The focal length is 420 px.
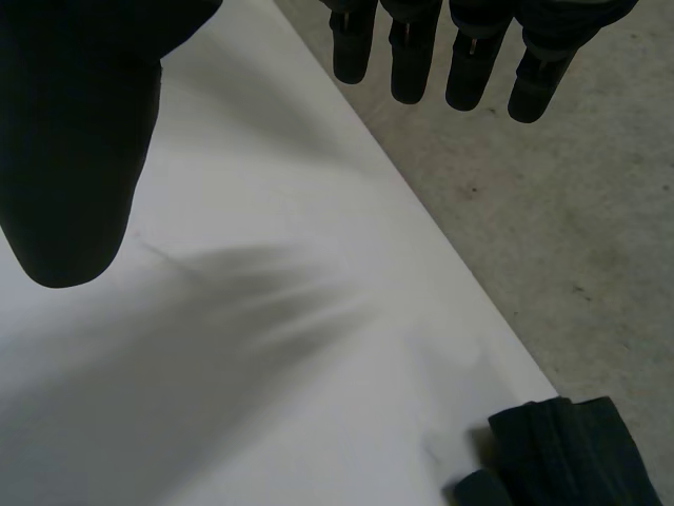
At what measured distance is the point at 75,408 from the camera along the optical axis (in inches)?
5.98

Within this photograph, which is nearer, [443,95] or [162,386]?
[162,386]

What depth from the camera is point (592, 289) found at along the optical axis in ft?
1.85

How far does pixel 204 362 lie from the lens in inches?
8.02

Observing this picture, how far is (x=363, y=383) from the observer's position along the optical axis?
0.28 m

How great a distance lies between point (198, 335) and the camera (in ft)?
0.69

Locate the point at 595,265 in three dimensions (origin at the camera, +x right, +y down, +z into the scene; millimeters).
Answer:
(356, 21, 559)

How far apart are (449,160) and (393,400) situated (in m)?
0.45

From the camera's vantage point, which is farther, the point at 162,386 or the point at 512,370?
the point at 512,370

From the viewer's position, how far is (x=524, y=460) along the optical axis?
0.28 meters

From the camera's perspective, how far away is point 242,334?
0.23 metres

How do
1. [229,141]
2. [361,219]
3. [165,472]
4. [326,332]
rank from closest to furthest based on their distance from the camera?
[165,472]
[326,332]
[229,141]
[361,219]

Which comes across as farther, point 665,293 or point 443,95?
point 443,95

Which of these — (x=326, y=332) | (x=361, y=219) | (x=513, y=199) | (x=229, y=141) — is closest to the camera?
(x=326, y=332)

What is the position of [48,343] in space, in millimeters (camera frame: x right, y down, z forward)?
(-110, 36, 159)

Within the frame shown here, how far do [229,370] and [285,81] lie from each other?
44.1 centimetres

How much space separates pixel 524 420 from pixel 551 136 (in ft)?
1.43

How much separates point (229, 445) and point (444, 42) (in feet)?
2.12

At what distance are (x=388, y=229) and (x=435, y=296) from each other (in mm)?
94

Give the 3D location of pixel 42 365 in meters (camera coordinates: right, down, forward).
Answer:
(-0.108, 0.043, 0.153)

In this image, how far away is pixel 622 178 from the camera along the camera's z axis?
535 mm

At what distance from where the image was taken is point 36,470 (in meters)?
0.13

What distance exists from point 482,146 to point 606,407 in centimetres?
39.0
